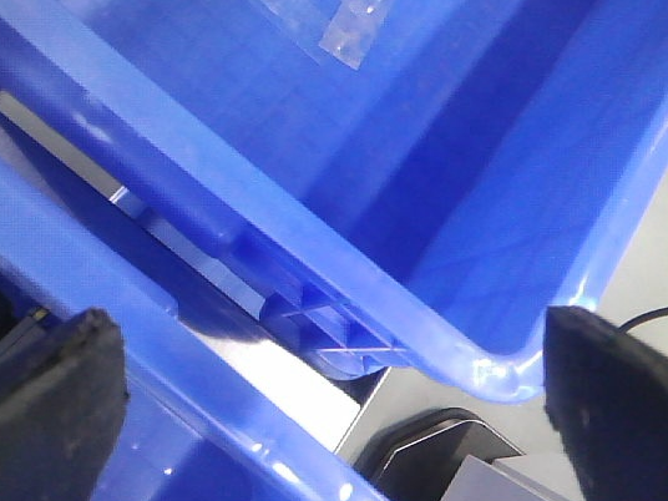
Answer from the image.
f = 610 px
what is distance between the point at (31, 106) and the point at (547, 153)
Report lengths in cm. Around 24.0 cm
How far is the point at (31, 106) from where the picture was taken? Report lengths in cm. Around 20.1 cm
How far are the point at (234, 418) and the point at (566, 190) from each other? Report lengths in cm. Around 17.3 cm
How far does the point at (67, 60) sit from the point at (376, 82)? Report lengths in cm. Around 24.6 cm
Give me the range from the camera to the point at (67, 60). Report lengths in cm. Around 17.6 cm
